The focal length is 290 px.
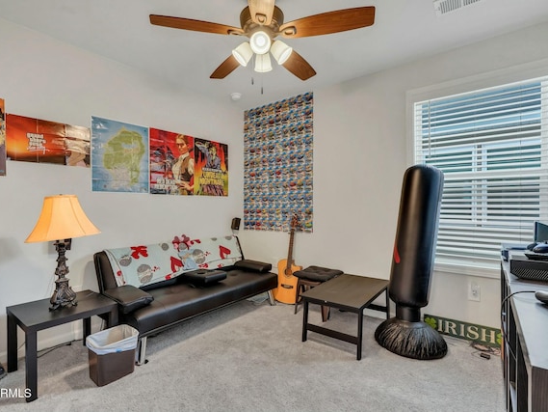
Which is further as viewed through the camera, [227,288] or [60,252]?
[227,288]

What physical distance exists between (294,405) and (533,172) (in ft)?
8.65

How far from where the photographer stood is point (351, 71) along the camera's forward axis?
3.18 m

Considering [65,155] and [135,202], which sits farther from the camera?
[135,202]

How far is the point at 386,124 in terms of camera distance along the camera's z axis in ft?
10.4

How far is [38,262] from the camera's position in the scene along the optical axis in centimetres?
238

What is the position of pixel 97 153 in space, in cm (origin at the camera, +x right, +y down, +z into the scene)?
(-172, -51, 275)

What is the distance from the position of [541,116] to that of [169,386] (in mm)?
3554

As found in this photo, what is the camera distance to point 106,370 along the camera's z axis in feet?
6.29

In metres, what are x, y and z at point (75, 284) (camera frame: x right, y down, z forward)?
(-1.84, 0.72, 2.61)

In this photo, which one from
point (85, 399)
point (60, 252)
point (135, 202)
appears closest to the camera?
point (85, 399)

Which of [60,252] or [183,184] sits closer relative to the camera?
[60,252]

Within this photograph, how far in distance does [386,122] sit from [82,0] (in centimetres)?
287

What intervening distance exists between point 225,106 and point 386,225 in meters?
2.65

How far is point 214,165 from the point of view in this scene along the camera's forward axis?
3935 millimetres

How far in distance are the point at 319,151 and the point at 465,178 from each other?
1573 mm

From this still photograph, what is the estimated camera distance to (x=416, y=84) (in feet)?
9.81

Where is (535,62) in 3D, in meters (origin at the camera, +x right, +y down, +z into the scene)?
(2.14, -1.17, 2.45)

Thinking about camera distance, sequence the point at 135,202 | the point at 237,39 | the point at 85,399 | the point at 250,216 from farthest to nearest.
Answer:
1. the point at 250,216
2. the point at 135,202
3. the point at 237,39
4. the point at 85,399

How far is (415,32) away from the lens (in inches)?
97.7

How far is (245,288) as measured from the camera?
3097 mm

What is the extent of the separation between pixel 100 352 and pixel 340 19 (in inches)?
102

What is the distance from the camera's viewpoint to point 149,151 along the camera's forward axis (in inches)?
125
